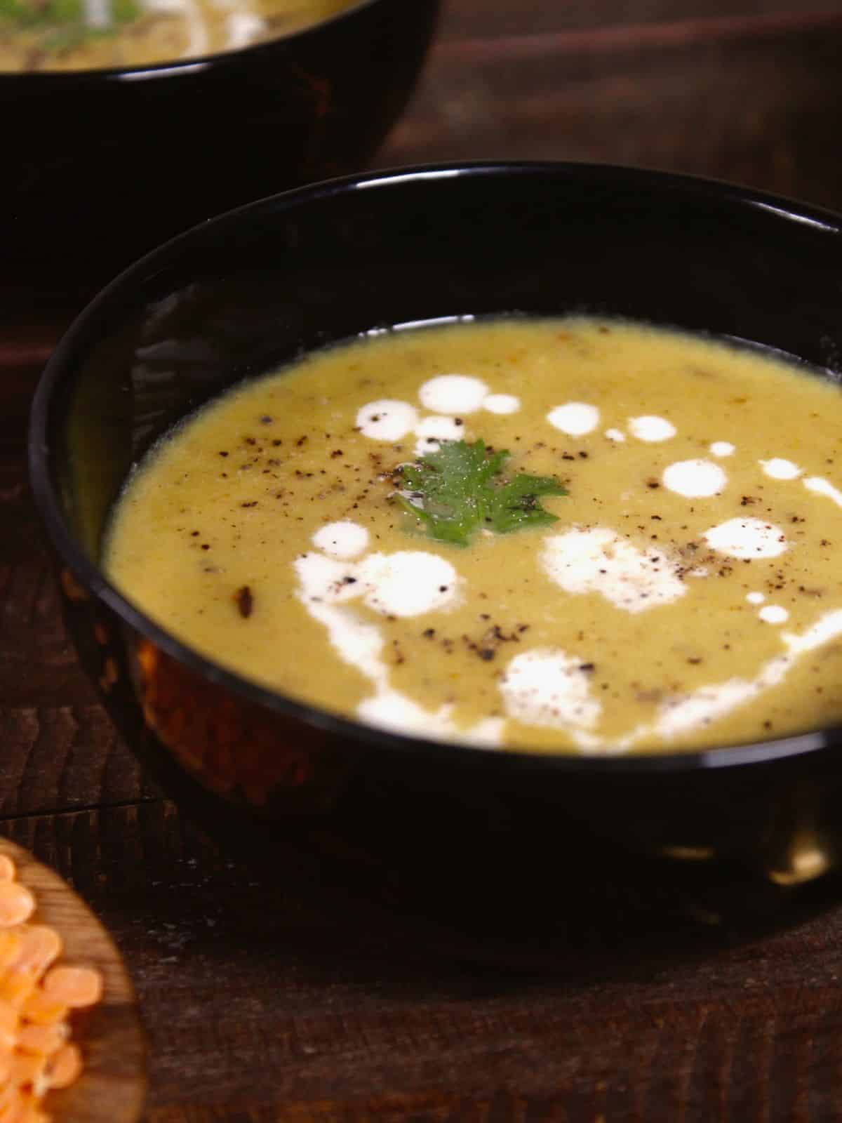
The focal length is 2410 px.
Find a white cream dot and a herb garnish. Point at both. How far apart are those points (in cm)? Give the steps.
White cream dot: at (611, 568), depth ≈ 33.5 cm
Herb garnish: at (471, 492), depth ≈ 34.9 cm
Offset in the image plane ≈ 2.2 cm
Depth offset = 34.9 - 33.5 = 1.4 cm
Total distance = √(offset in the image plane² + depth offset²) = √(2.2² + 1.4²) = 2.6 cm
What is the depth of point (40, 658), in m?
0.37
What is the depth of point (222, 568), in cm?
33.6
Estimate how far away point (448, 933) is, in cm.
29.3
